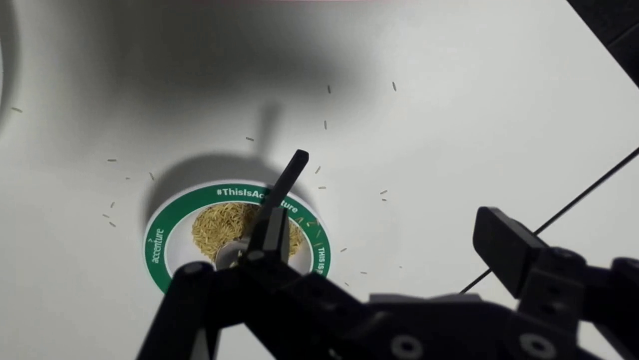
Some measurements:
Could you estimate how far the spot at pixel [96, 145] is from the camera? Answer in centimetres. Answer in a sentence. The spot at pixel [96, 145] appears at a camera distance of 29.1 centimeters.
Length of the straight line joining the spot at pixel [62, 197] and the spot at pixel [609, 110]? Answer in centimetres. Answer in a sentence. Measured in 3D, the distance from the spot at pixel [62, 197] to the spot at pixel [609, 110] is 50.4 centimeters.
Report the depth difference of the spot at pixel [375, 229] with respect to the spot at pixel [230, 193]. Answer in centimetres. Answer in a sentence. The depth of the spot at pixel [375, 229] exceeds that of the spot at pixel [230, 193] by 9.8 centimeters.
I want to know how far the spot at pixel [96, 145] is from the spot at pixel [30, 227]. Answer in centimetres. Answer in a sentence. A straight line from the spot at pixel [96, 145] to the spot at pixel [30, 227] would be 11.9 centimeters long.
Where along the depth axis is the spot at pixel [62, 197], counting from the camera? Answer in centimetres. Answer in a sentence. The camera sees the spot at pixel [62, 197] at a depth of 31.3 centimeters.
